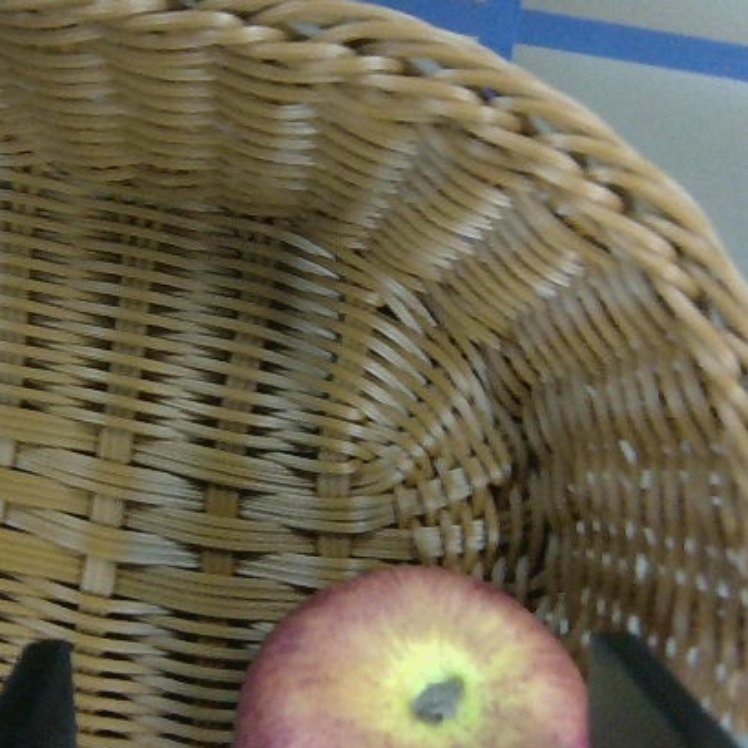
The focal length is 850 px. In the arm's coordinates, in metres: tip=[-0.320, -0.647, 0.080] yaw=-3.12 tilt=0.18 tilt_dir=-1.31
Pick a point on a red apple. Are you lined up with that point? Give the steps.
Red apple: pixel (411, 677)
Going straight down, the gripper lands at: (322, 619)
Offset right in the picture ≈ 0.018 m
Offset up in the picture ≈ -0.009 m
Picture right, in the arm's axes = (cos(yaw), sin(yaw)) = (cos(-3.12), sin(-3.12)) = (-1.000, -0.022)
Picture up, in the arm's axes = (-sin(yaw), cos(yaw)) = (0.022, -1.000)
Move = offset right * picture right + offset up * picture up = 0.018 * (-1.000, -0.022) + (-0.009) * (0.022, -1.000) = (-0.018, 0.009) m
New position = tip + move = (-0.320, -0.647) + (-0.018, 0.009) = (-0.338, -0.638) m
Distance to move = sqrt((-0.018)^2 + 0.009^2) = 0.02012 m
Lined up (within 0.02 m)? 0.02012 >= 0.02, so no
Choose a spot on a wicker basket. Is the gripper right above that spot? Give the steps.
Wicker basket: pixel (135, 296)
Going straight down, the gripper lands at: (322, 619)
Offset right in the picture ≈ -0.047 m
Offset up in the picture ≈ 0.078 m
Picture right, in the arm's axes = (cos(yaw), sin(yaw)) = (cos(-3.12), sin(-3.12)) = (-1.000, -0.022)
Picture up, in the arm's axes = (-sin(yaw), cos(yaw)) = (0.022, -1.000)
Move = offset right * picture right + offset up * picture up = -0.047 * (-1.000, -0.022) + 0.078 * (0.022, -1.000) = (0.049, -0.077) m
New position = tip + move = (-0.320, -0.647) + (0.049, -0.077) = (-0.271, -0.724) m
Distance to move = sqrt(0.049^2 + (-0.077)^2) = 0.091 m
Lined up (within 0.02 m)? 0.091 >= 0.02, so no
